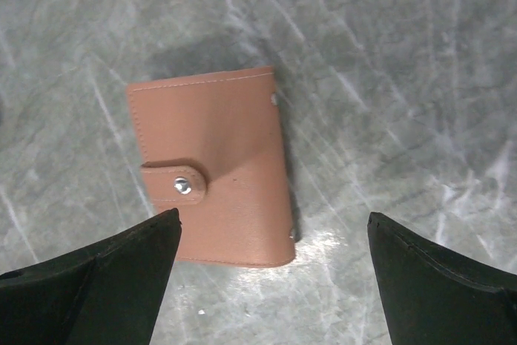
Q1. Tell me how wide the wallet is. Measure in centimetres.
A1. 7.7 centimetres

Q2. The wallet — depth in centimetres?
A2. 15.5 centimetres

